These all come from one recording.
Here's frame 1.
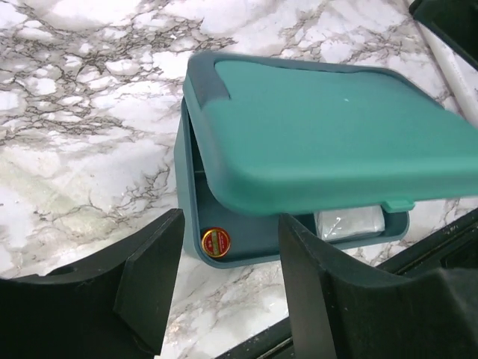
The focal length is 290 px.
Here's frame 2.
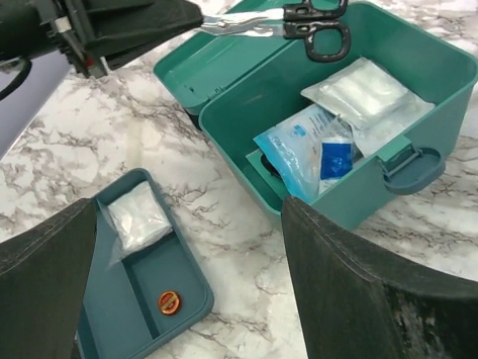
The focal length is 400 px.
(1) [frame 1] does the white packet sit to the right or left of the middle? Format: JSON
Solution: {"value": "right"}
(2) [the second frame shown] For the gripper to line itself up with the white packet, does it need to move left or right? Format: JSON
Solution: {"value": "left"}
